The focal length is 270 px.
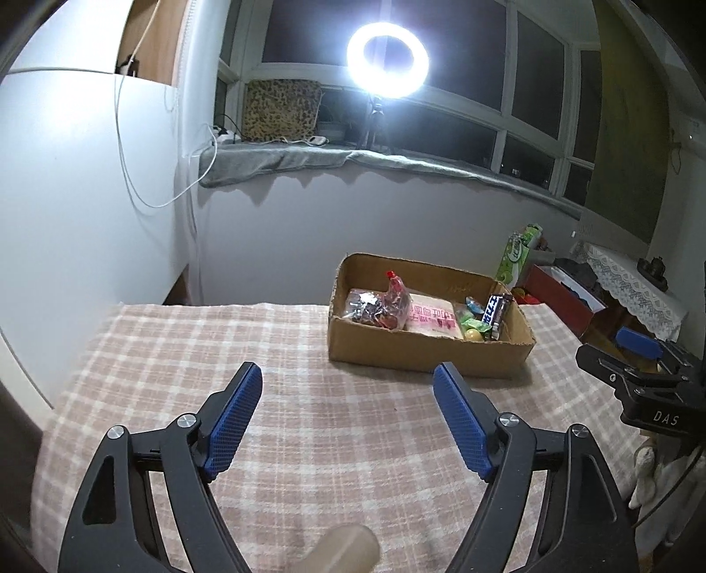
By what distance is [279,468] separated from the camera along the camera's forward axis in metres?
0.193

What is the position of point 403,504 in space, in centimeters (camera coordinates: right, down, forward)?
(4.6, 17.6, 17.2)

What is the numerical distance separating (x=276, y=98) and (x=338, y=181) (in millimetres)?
796

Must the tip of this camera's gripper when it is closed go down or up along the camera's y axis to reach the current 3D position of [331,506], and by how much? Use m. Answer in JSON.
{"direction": "down", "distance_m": 0.136}

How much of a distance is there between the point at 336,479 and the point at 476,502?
0.425ft

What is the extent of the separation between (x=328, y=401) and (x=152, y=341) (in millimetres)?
244

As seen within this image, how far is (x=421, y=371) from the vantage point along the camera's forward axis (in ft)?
1.009

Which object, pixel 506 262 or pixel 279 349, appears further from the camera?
pixel 506 262

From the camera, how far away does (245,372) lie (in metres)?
0.100

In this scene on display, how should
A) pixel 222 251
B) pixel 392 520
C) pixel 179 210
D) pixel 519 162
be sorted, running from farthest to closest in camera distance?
pixel 519 162
pixel 222 251
pixel 179 210
pixel 392 520

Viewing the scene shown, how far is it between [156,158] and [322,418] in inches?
24.43

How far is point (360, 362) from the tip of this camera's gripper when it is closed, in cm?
18.4

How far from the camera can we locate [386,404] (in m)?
0.266

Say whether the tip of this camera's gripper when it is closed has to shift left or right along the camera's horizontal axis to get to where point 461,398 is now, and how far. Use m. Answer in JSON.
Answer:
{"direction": "right", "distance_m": 0.041}

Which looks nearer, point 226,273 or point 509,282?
point 226,273

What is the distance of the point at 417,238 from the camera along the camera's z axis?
32.46 inches

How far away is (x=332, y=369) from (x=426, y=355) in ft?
0.352

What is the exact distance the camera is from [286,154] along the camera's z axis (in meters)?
0.625

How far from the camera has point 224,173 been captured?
0.614 meters

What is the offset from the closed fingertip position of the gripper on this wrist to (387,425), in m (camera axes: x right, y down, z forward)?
(0.040, 0.096, 0.114)

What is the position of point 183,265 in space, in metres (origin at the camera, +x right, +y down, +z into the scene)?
(-0.478, -0.082, 0.685)

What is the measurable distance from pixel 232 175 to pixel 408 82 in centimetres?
60.2

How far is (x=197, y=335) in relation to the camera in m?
0.312

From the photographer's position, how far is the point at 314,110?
1.107m

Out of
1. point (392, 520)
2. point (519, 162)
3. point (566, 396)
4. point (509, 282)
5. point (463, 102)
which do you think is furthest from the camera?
point (519, 162)

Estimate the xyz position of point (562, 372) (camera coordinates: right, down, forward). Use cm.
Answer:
(33.5, 12.3, 31.2)

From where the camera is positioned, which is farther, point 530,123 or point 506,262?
point 530,123
